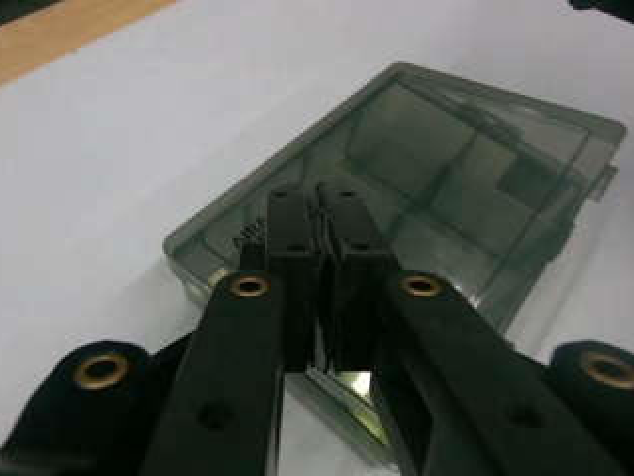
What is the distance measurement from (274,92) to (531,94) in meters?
0.215

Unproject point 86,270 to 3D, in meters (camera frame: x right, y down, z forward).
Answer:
(-0.124, 0.018, 0.221)

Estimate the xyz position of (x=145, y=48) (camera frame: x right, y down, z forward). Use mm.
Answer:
(-136, -150, 329)

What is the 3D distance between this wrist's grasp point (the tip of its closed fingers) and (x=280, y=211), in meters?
0.006

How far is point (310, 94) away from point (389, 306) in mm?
280

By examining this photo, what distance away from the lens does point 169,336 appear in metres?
0.210

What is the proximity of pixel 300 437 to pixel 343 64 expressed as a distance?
0.284 metres

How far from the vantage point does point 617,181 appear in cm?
32.5

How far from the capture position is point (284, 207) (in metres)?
0.105

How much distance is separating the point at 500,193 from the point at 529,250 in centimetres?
4.4

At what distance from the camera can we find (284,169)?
9.00 inches

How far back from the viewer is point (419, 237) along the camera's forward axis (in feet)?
0.722

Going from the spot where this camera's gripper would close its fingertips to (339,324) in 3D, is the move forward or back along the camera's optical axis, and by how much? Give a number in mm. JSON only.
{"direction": "back", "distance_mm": 20}

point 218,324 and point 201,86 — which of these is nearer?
point 218,324

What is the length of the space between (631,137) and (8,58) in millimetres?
499

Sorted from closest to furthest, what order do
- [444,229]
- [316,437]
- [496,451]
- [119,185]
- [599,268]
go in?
[496,451] < [316,437] < [444,229] < [119,185] < [599,268]

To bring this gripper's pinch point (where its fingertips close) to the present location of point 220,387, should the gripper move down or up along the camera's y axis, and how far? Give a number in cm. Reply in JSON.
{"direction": "down", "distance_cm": 2.4}

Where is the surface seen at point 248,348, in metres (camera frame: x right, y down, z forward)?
(-0.010, 0.016, 0.061)

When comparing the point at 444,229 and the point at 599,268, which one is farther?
the point at 599,268

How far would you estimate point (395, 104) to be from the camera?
27.4cm

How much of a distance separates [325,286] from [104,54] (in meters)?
0.319

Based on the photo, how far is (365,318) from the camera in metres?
0.087

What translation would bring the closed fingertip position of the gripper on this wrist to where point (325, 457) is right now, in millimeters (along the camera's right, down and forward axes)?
(9, 102, 85)

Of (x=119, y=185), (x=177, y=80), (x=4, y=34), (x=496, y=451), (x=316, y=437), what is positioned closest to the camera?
(x=496, y=451)

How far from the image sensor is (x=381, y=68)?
0.360 meters

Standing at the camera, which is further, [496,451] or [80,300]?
[80,300]

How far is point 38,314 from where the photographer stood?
20.4 centimetres
